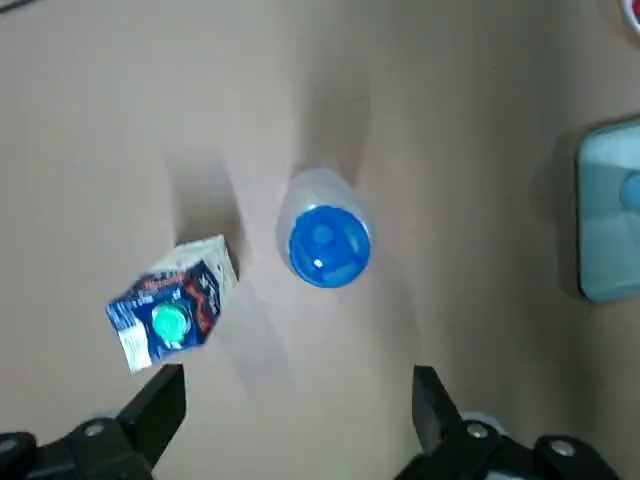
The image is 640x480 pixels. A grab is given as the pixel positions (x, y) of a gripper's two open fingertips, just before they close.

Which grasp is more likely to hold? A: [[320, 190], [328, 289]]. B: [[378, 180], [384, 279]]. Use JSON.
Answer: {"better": "A", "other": "slips"}

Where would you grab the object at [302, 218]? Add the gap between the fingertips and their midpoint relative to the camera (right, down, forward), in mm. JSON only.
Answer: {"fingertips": [[277, 255], [381, 224]], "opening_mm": 87, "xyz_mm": [6, -4, 315]}

